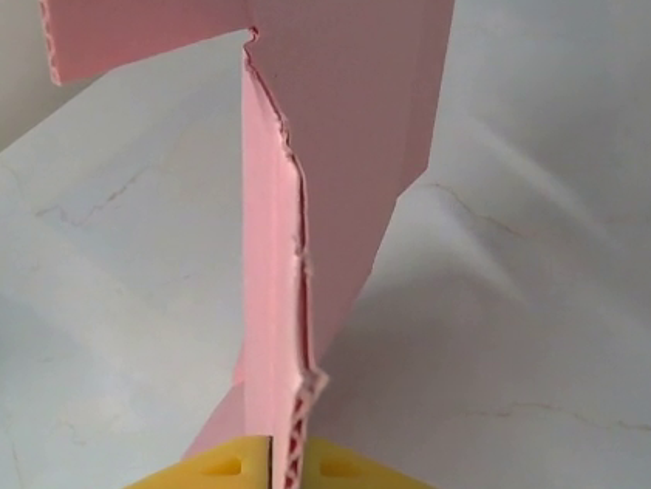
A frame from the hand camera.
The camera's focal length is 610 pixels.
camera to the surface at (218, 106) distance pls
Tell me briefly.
Somewhere near 551 millimeters.
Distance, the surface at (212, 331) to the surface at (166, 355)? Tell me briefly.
About 38 millimeters apart.
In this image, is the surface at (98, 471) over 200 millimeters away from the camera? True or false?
true
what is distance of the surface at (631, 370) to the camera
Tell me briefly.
Roughly 306 millimeters from the viewpoint.
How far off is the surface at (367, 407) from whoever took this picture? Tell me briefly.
Depth: 344 millimeters.
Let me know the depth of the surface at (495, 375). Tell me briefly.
329 millimeters from the camera.
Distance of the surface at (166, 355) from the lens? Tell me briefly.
417 millimeters from the camera.
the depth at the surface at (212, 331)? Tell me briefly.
It's about 413 millimeters away.
